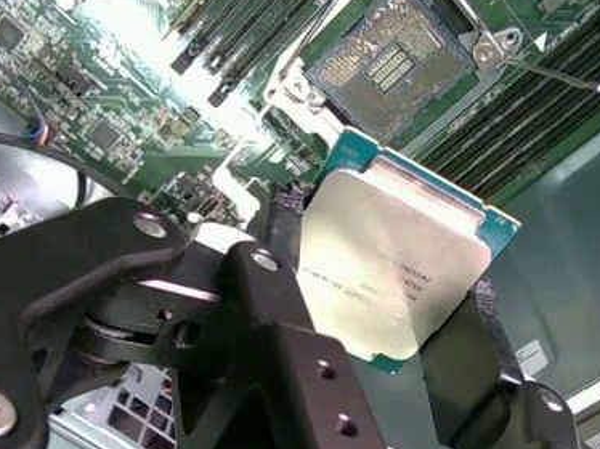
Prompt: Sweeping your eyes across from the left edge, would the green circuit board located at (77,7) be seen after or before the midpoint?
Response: before

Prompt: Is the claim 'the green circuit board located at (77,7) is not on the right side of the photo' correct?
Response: yes

